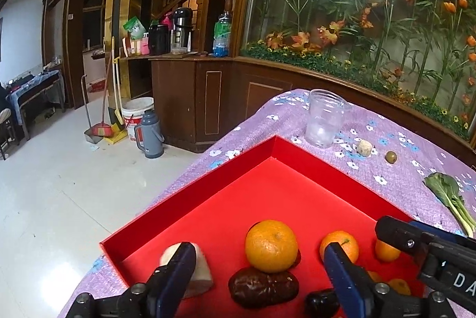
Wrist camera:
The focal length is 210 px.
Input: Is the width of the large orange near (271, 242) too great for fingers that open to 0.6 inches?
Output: yes
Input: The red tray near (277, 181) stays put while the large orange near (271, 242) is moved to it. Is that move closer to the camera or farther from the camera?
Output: farther
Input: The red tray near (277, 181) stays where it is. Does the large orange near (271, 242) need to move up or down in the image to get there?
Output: up
